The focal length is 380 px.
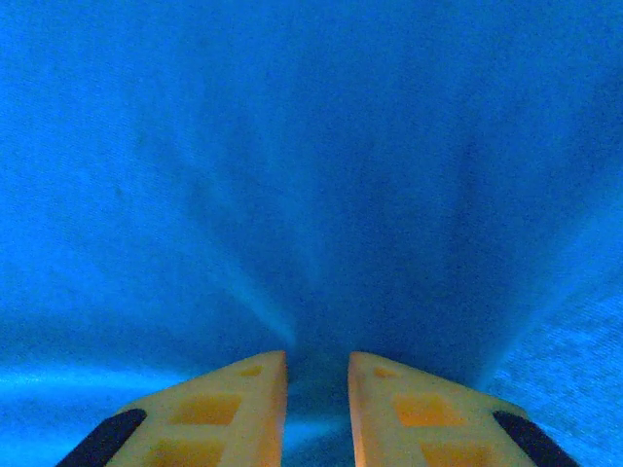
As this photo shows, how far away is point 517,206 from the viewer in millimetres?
76

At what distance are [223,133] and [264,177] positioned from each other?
0.01 m

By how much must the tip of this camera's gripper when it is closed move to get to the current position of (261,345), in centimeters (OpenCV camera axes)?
(-1.4, -0.6, 0.1)

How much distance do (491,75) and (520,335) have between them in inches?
2.12

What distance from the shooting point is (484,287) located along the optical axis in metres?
0.08

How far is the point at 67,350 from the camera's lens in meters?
0.11

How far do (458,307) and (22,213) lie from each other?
0.374 ft

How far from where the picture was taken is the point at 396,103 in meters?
0.08

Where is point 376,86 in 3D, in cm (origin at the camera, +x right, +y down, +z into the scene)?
(1.3, -3.0, 7.8)

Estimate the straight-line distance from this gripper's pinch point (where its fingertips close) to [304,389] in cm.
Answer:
0.6

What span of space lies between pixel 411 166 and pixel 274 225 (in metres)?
0.03

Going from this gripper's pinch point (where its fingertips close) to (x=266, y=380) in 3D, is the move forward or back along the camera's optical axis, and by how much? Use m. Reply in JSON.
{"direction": "back", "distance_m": 0.019}

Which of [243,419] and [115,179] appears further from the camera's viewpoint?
[115,179]

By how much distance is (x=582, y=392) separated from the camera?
0.260 feet

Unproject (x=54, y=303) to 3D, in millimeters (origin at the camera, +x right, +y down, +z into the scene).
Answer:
(-72, 20, 105)

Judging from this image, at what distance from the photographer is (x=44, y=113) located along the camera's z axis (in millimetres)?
95

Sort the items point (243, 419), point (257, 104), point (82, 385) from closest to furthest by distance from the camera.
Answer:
point (243, 419)
point (257, 104)
point (82, 385)

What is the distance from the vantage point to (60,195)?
9.8 centimetres

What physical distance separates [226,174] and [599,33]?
0.256 ft

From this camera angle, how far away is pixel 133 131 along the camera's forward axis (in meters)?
0.09

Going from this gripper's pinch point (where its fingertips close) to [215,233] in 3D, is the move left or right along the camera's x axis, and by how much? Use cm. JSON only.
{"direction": "left", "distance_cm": 2.4}

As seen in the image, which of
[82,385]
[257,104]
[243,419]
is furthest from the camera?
[82,385]

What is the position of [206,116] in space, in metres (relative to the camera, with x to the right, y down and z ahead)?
(-0.024, -0.027, 0.087)

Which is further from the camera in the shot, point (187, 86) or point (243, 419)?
point (187, 86)

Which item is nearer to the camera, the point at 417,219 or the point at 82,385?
the point at 417,219

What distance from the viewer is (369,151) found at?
3.17 inches

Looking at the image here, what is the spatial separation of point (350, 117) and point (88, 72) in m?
0.07
